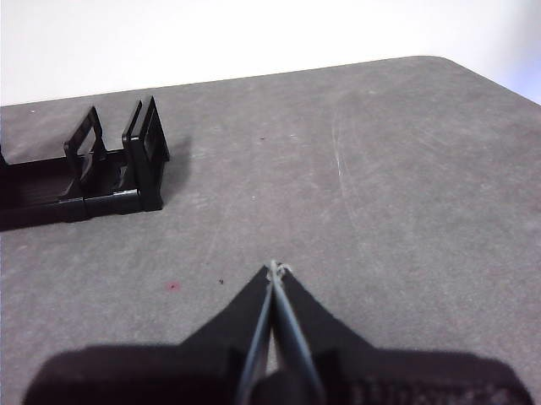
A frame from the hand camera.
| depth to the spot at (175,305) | 0.275 m |
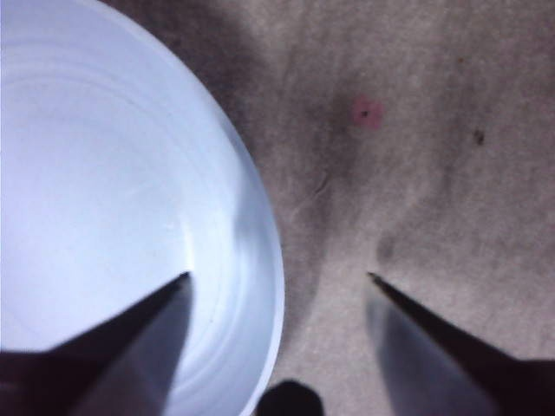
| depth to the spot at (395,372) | 0.107 m |
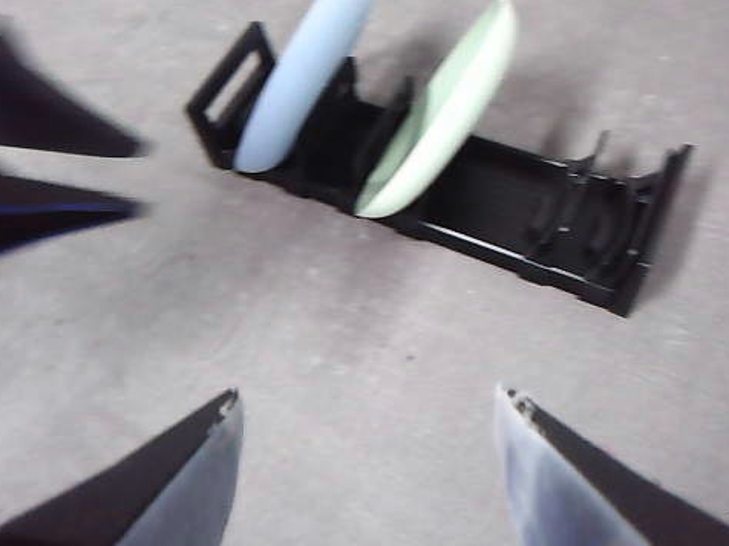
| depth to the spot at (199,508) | 0.103 m |
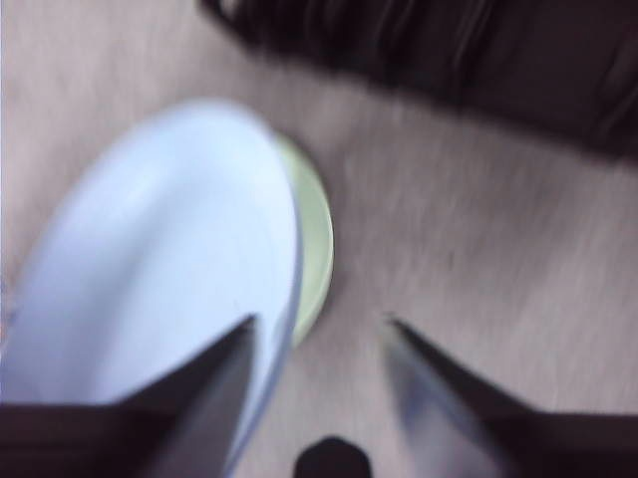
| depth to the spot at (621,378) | 0.300 m |
